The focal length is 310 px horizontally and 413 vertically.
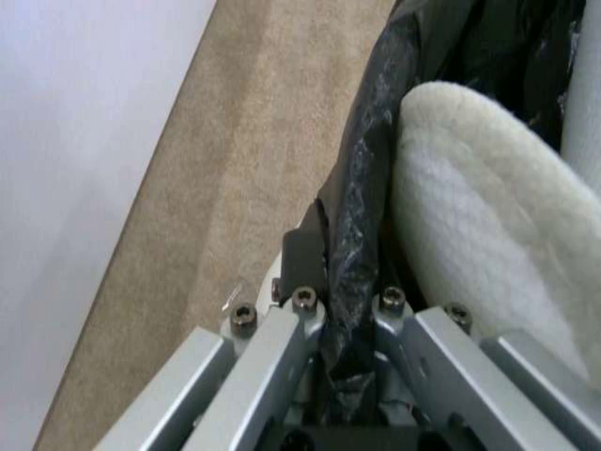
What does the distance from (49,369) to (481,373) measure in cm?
53.2

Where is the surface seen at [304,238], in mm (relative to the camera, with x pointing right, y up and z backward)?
(2, -4, -121)

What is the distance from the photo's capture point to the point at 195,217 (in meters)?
0.559

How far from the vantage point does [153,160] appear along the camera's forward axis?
59.2 centimetres

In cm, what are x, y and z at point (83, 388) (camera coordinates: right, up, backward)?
(-31.5, -17.7, -44.4)

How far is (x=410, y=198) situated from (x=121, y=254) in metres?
0.526

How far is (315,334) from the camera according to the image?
0.310 ft

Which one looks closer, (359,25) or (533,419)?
(533,419)

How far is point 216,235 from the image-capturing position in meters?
0.550

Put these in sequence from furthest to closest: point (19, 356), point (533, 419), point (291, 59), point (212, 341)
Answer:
point (291, 59), point (19, 356), point (212, 341), point (533, 419)

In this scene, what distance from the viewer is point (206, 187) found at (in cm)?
58.3

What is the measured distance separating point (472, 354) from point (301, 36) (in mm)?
803

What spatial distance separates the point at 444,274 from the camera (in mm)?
122

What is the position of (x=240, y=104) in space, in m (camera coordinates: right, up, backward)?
(-0.130, 0.199, -0.669)

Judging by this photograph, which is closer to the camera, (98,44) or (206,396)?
(206,396)

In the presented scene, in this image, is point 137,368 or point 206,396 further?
point 137,368

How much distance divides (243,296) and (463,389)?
0.466 metres

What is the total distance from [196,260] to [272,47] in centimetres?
44.9

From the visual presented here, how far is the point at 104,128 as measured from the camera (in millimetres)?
440

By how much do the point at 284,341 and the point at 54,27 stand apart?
0.404 m

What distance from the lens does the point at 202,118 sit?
0.644 m

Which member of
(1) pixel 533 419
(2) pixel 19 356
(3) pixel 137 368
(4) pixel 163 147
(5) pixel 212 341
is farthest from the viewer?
(4) pixel 163 147

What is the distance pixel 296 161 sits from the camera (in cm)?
62.9
